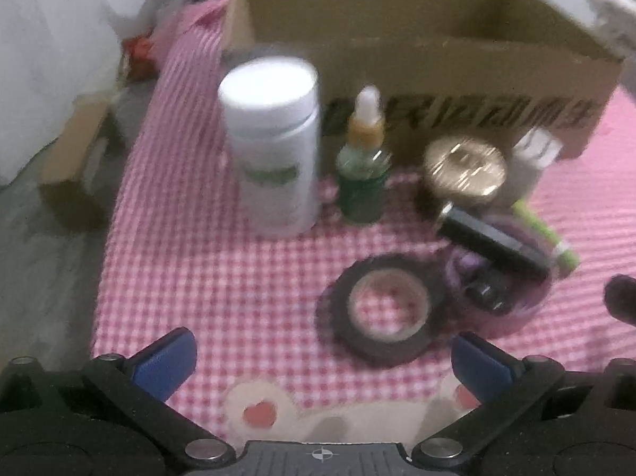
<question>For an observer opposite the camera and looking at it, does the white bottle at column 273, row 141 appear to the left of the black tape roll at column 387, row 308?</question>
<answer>no</answer>
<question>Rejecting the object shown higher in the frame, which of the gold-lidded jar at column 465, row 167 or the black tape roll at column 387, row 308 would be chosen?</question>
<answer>the black tape roll</answer>
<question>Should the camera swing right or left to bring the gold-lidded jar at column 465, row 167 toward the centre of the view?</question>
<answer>right</answer>
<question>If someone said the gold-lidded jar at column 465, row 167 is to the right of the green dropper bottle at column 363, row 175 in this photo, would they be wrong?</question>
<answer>no</answer>
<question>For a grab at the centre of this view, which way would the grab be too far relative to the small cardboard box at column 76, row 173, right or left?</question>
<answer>right</answer>
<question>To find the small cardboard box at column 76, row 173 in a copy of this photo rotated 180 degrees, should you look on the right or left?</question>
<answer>right</answer>
